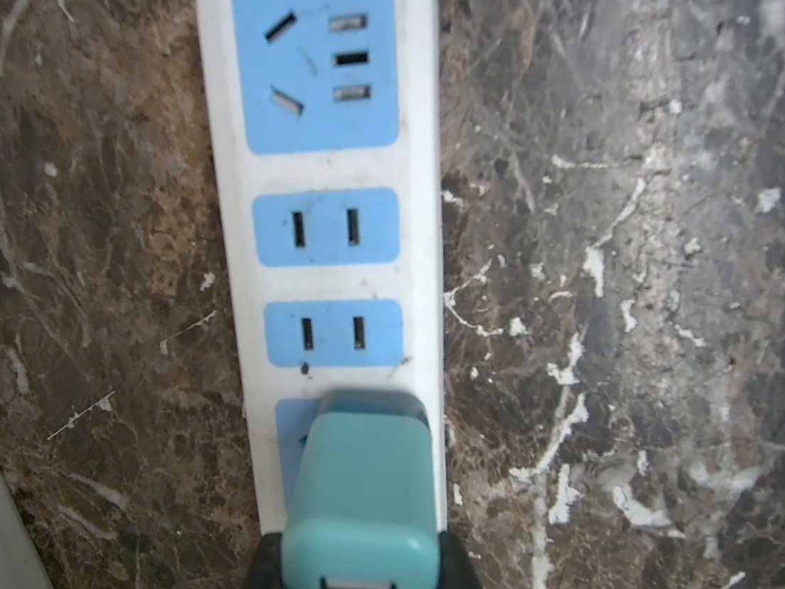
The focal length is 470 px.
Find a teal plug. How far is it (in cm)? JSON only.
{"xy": [361, 539], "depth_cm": 7.4}
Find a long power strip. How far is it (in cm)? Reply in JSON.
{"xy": [318, 2], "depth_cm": 9.7}
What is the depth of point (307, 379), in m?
0.118
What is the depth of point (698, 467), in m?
0.141
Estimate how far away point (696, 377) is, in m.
0.134
